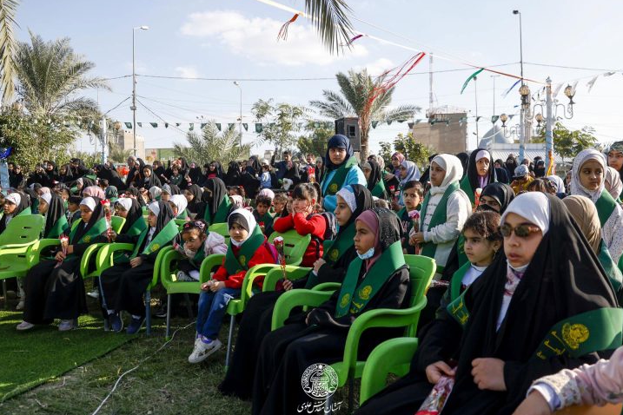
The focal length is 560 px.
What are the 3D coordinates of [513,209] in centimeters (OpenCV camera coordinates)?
(80, 1, 220)

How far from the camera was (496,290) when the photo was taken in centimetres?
230

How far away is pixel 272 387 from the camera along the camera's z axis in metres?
3.07

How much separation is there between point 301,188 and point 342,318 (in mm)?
2168

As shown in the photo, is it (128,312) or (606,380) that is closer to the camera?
(606,380)

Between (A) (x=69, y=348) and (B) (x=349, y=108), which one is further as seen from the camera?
(B) (x=349, y=108)

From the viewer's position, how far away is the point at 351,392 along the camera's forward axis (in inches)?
136

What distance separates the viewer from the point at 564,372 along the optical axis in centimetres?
173

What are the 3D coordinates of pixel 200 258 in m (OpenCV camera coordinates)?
(-1.09, 0.50, 5.49)

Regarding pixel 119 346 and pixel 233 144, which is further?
pixel 233 144

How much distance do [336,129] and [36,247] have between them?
19.9 feet

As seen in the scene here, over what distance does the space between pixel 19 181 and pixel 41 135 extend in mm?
1545

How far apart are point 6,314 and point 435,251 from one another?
4995 millimetres

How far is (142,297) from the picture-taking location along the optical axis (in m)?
5.60

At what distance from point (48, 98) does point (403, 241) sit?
17353 mm

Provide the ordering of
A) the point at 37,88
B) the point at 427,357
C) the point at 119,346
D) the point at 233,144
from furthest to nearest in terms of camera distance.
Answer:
the point at 233,144
the point at 37,88
the point at 119,346
the point at 427,357

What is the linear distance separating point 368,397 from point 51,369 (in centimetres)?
308

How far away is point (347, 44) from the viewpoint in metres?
5.73

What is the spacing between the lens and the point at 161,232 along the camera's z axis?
601cm

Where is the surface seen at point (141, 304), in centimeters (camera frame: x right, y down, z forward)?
(-170, 96, 558)

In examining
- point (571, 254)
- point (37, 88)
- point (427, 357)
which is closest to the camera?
point (571, 254)

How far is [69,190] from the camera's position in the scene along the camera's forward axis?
11823mm

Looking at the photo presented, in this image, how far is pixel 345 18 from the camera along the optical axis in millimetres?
5678
